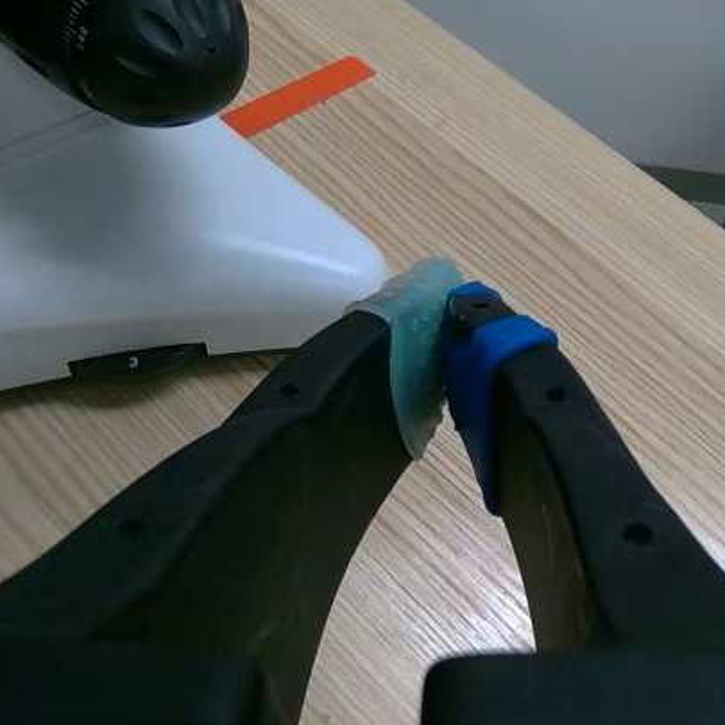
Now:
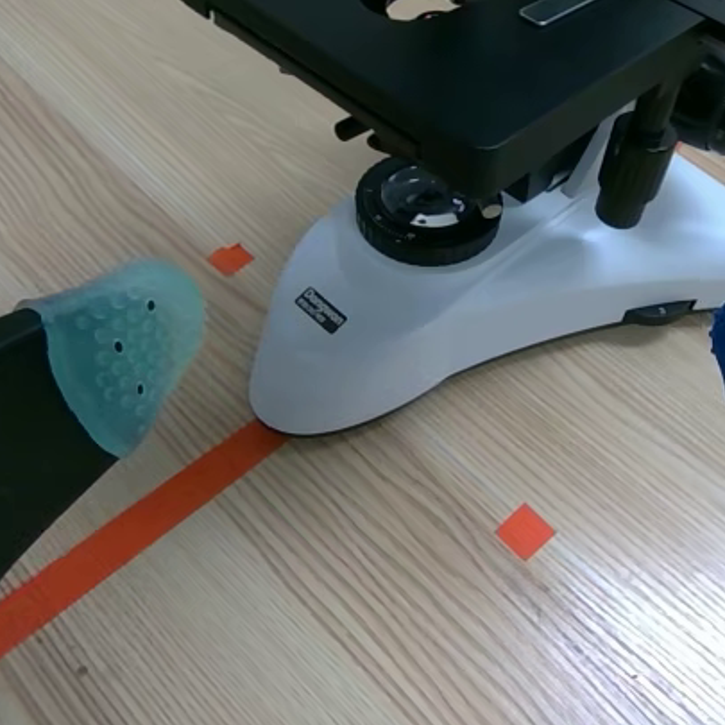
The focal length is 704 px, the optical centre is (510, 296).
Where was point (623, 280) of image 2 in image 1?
[19, 323]
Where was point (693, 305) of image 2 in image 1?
[204, 349]
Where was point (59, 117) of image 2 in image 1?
out of view
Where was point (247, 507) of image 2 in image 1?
out of view
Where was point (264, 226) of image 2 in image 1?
out of view
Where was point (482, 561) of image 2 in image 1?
out of view
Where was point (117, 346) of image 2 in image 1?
on the gripper
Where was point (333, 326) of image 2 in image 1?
out of view
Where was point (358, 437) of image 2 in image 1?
out of view
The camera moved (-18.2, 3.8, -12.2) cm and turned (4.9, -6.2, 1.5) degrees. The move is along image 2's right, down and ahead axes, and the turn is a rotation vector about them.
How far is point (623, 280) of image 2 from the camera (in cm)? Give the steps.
Match in image 1: (19, 323)
Lens distortion: too large to triangulate
Depth by eye ≈ 34.7 cm
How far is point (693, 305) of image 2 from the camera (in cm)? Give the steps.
Match in image 1: (204, 349)
Lens distortion: small
Without the rotation = (204, 349) rotated by (-4.9, 6.2, -1.5) degrees = (290, 414)
Shift in x = 290 - 693 = -403 px
Pixels from centre = 290 - 510 = -220 px
Depth = (focal length · move right - pixels from centre · move ahead) / shift = (704 · (-18.2) - (-220) · (-12.2)) / (-403) = (-12812.8 - 2684) / (-403) = -15496.8 / (-403) = 38.5 cm
